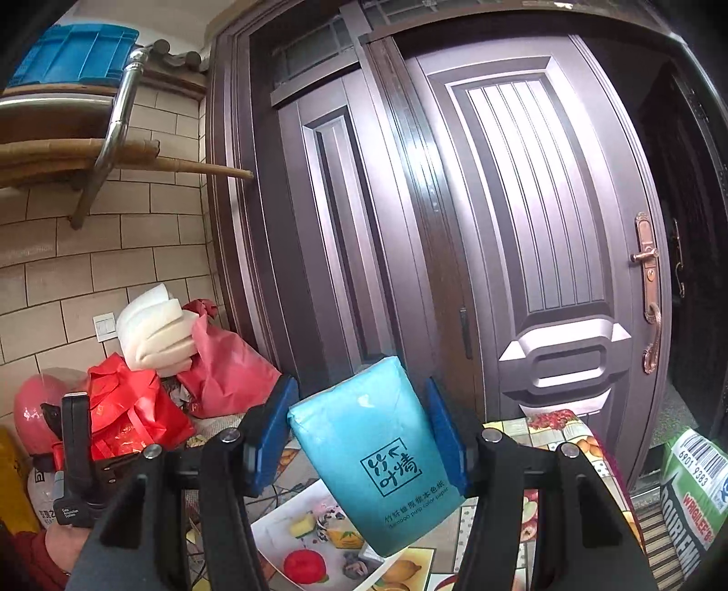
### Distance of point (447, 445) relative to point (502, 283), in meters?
It's about 0.846m.

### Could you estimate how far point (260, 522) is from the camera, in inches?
Approximately 16.1in.

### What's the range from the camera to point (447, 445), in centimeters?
The camera is 8.4cm from point (447, 445).

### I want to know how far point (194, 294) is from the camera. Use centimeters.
About 100.6cm from the camera.

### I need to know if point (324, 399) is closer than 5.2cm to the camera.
Nope

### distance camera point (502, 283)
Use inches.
I'd say 31.8in.

